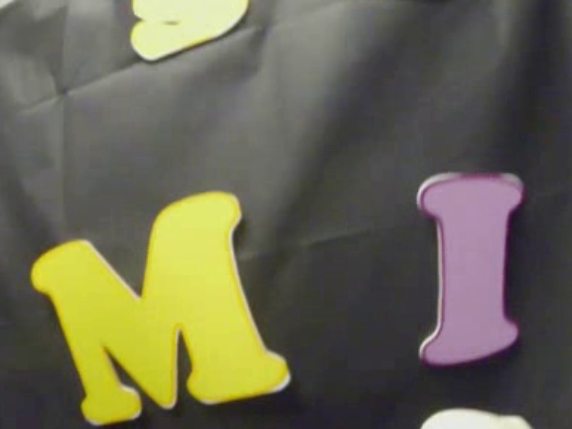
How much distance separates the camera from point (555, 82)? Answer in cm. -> 56.9 cm
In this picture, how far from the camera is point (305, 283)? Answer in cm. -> 61.8 cm
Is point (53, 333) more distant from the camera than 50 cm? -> yes
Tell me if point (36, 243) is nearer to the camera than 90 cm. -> yes
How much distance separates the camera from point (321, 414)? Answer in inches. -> 23.5 in
